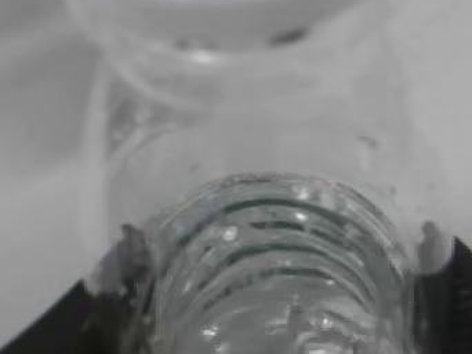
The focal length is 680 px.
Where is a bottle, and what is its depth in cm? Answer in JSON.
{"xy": [261, 65], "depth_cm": 29.8}
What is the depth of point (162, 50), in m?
0.307
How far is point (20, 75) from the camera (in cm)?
29.4
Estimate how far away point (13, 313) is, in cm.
21.7
